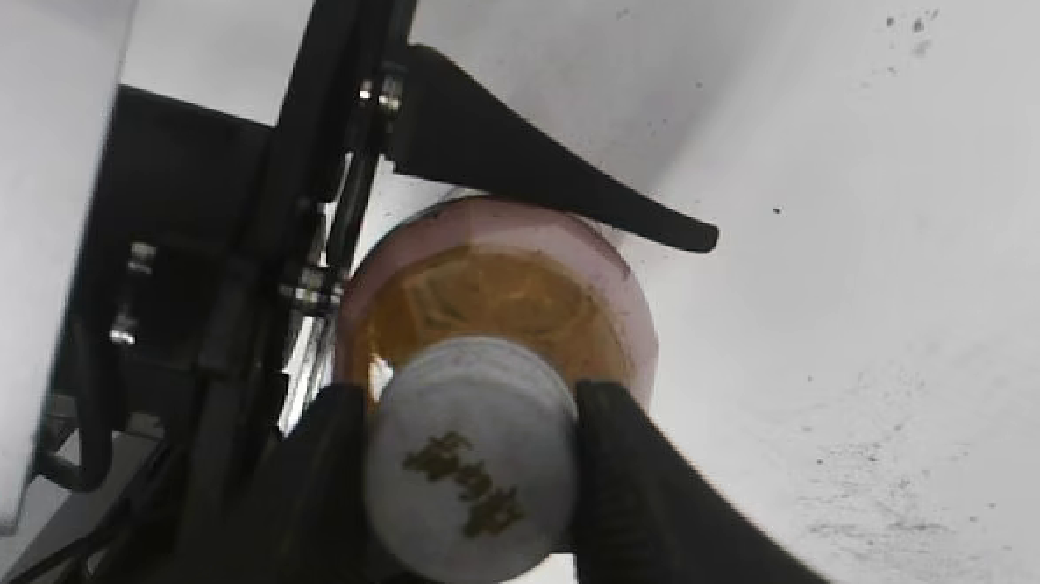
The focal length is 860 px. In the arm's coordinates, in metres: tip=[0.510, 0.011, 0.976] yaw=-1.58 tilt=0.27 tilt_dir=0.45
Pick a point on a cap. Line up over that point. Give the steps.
Cap: at (465, 458)
Where the gripper would land: (474, 449)
Error right in the image ≈ 0.000 m
Error up in the image ≈ 0.003 m
Image right, in the arm's axes = (cos(yaw), sin(yaw)) = (cos(-1.58), sin(-1.58)) = (-0.009, -1.000)
Image up, in the arm's axes = (-sin(yaw), cos(yaw)) = (1.000, -0.009)
Move = error right × image right + error up × image up = 0.000 × (-0.009, -1.000) + 0.003 × (1.000, -0.009) = (0.003, 0.000) m
Target = tip + move = (0.510, 0.011) + (0.003, 0.000) = (0.513, 0.011) m
Length of the move = √(0.003² + 0.000²) = 0.003 m
Lined up before the move (within 0.02 m)? 0.003 < 0.02, so yes
